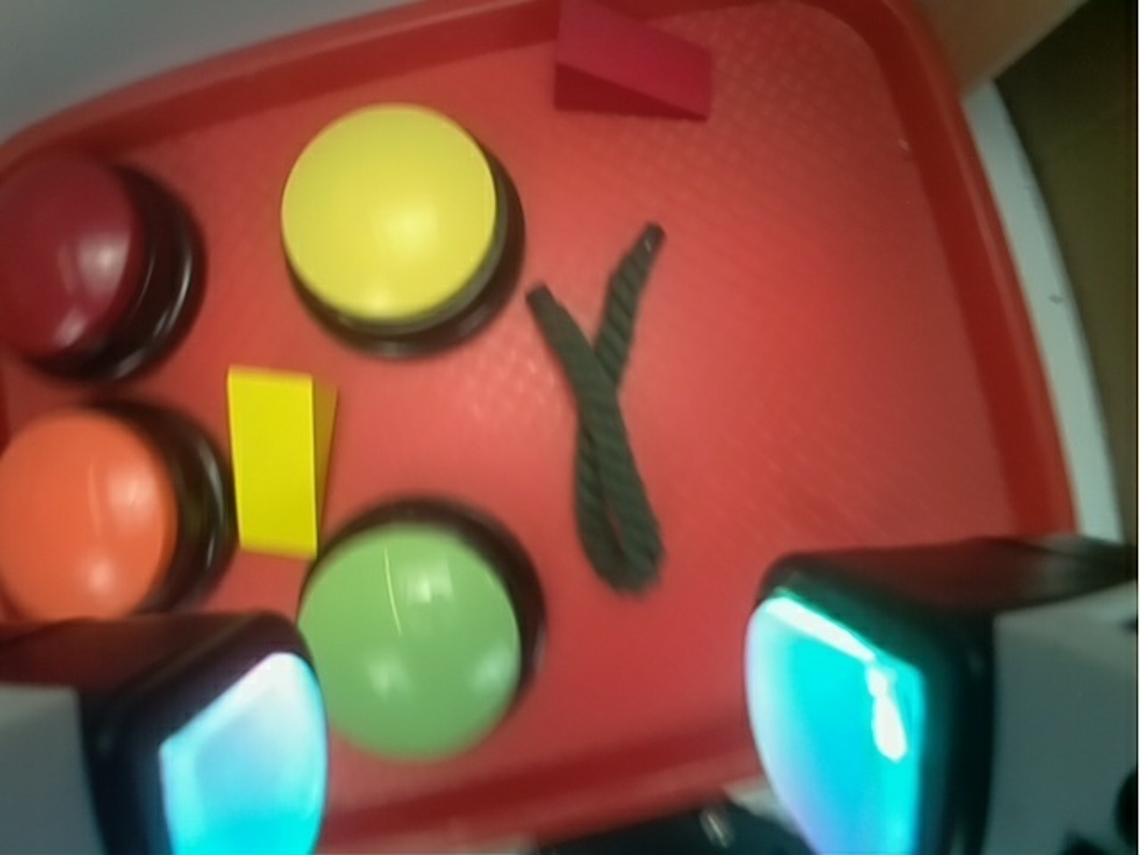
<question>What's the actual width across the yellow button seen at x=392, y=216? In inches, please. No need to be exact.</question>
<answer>3 inches</answer>
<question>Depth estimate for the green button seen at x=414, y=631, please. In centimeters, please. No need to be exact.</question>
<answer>18 centimeters</answer>
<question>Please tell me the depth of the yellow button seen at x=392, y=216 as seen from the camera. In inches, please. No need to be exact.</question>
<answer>7 inches</answer>
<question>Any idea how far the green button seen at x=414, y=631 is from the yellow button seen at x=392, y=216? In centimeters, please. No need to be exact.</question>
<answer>13 centimeters</answer>
